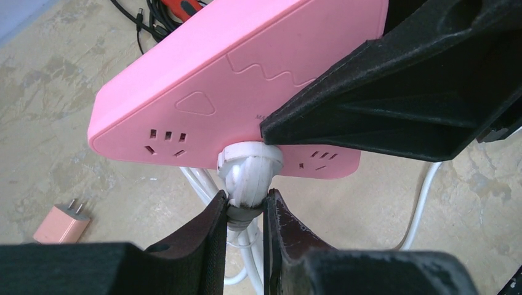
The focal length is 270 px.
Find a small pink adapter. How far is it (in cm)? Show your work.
Location: (62, 224)
Edge pixels: (48, 214), (80, 236)
Apparent span = sqrt((80 - 48)^2 + (236 - 214)^2) = 39 px
Real span ≈ 4.5 cm
Depth = focal length * real span / apparent span = 270 * 4.5 / 39 = 31.2 cm
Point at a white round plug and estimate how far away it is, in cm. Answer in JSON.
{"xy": [249, 169], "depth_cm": 12.4}
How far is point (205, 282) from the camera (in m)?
0.08
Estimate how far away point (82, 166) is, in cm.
34.9
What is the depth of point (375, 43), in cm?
8.1
